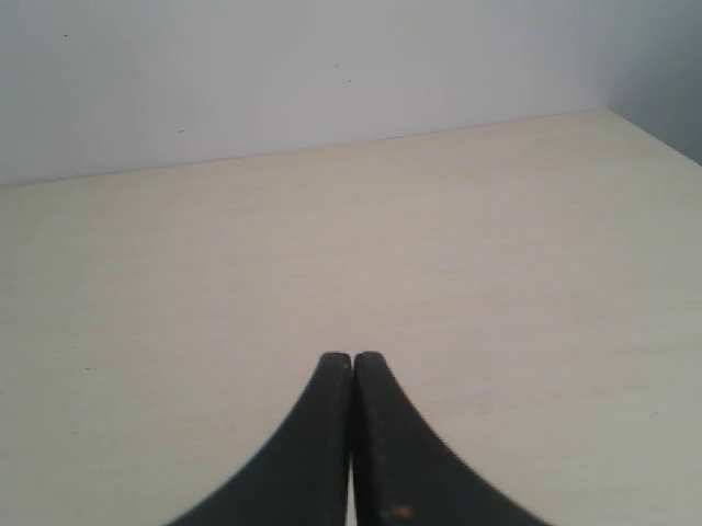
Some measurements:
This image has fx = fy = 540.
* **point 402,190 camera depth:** 57 cm.
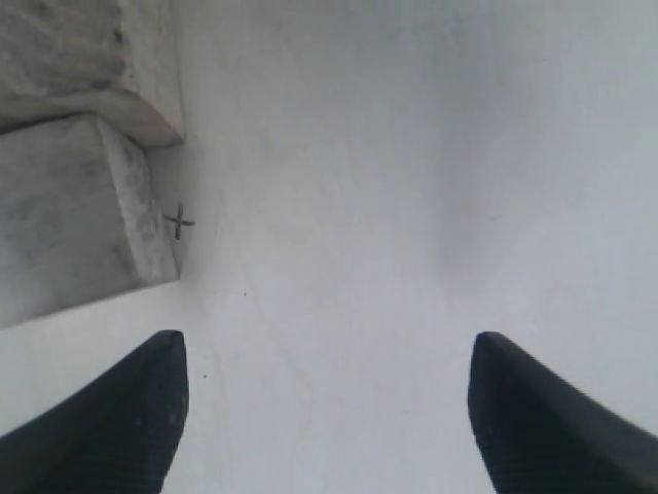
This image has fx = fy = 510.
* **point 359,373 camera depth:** 14 cm.
